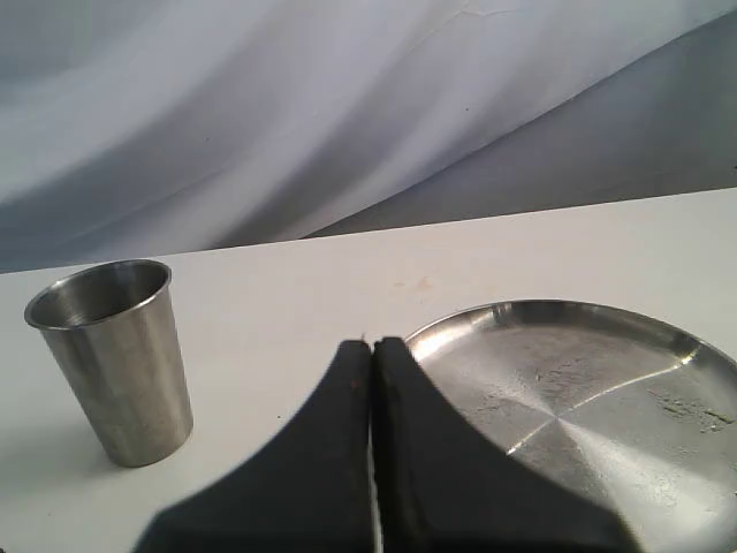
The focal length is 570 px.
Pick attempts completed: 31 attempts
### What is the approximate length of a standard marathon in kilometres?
A standard marathon is approximately 42.2 kilometres long.

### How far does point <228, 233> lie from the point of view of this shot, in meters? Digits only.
0.913

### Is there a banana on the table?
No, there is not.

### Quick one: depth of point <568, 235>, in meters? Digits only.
0.613

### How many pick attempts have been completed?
31 attempts

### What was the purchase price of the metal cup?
The photo cannot show what the cup cost.

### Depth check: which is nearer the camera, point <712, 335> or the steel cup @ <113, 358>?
steel cup @ <113, 358>

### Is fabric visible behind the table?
Yes, pale draped fabric is visible behind the table.

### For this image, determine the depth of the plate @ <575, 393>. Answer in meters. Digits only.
0.383

